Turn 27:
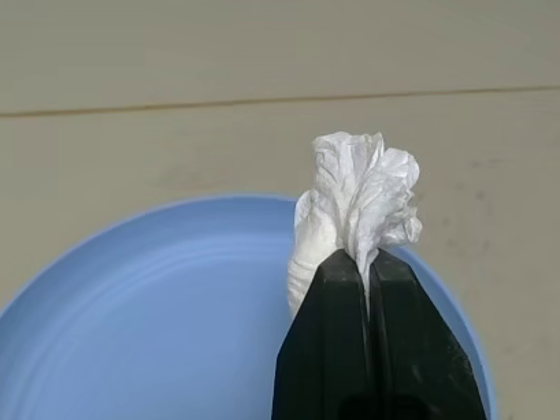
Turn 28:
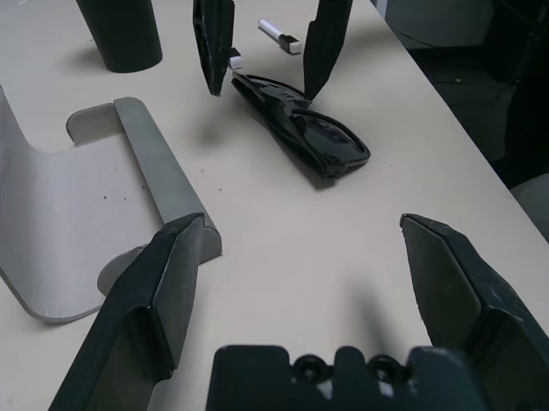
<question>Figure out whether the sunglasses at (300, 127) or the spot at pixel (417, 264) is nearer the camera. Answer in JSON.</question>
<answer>{"value": "spot at pixel (417, 264)"}</answer>
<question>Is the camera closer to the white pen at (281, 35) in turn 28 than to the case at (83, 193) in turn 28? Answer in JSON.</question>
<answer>{"value": false}</answer>
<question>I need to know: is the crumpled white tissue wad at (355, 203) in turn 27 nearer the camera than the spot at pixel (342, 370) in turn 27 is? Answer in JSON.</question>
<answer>{"value": false}</answer>
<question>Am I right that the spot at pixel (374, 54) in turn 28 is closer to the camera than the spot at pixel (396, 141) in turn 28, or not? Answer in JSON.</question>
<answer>{"value": false}</answer>
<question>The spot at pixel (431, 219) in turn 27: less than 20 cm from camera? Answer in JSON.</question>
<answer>{"value": false}</answer>
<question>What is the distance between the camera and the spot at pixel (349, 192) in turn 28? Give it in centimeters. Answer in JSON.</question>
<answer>{"value_cm": 20}</answer>
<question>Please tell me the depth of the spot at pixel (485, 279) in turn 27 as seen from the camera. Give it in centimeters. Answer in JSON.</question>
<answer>{"value_cm": 25}</answer>
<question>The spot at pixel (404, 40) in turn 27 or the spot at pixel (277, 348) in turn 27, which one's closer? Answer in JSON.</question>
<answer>{"value": "spot at pixel (277, 348) in turn 27"}</answer>
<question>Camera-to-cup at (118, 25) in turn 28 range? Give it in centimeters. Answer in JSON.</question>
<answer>{"value_cm": 34}</answer>
